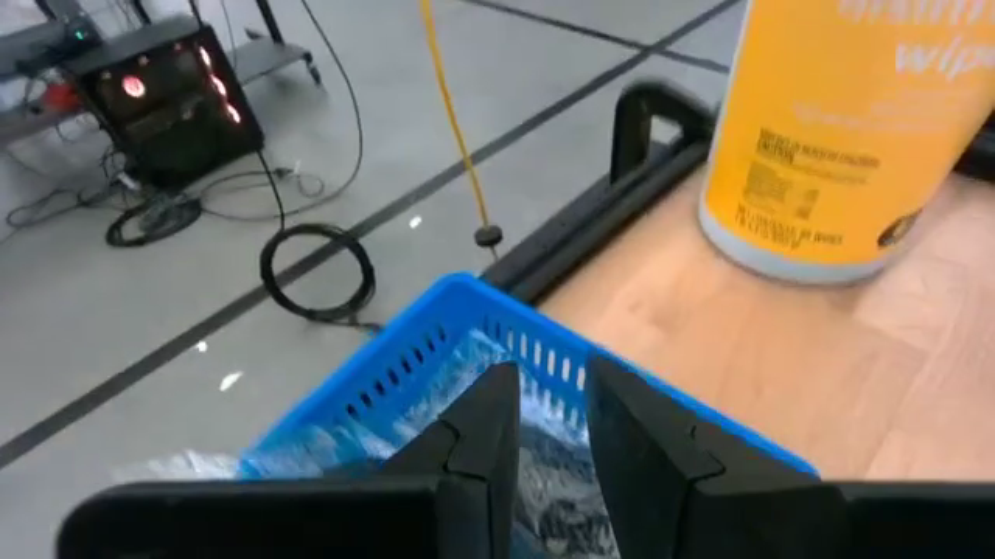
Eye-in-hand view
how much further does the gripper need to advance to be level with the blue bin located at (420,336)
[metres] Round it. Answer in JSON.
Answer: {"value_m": 0.08}
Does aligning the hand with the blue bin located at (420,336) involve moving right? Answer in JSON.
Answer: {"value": false}
